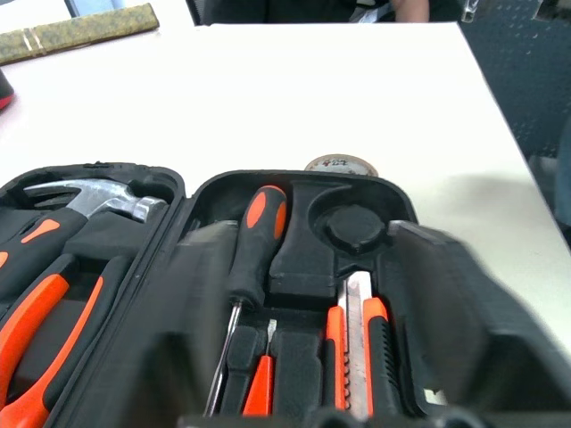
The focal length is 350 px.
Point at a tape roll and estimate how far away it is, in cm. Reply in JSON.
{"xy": [342, 164], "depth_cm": 27.9}
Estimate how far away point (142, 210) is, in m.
0.23
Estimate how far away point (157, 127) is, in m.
0.35
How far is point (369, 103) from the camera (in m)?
0.36
